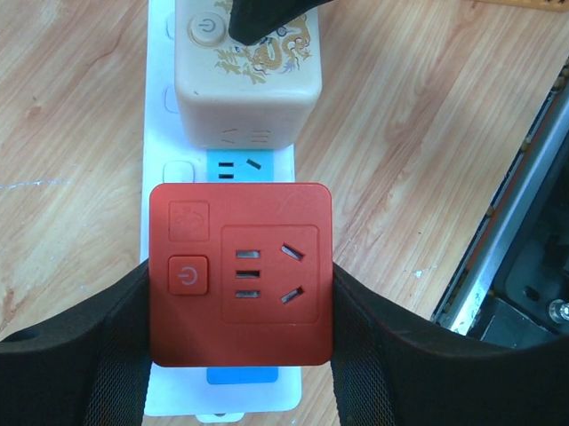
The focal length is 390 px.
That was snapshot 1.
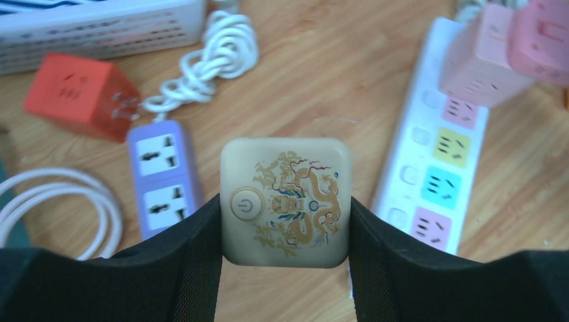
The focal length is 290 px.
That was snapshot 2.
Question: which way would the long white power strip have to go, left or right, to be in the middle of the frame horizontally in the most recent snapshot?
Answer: right

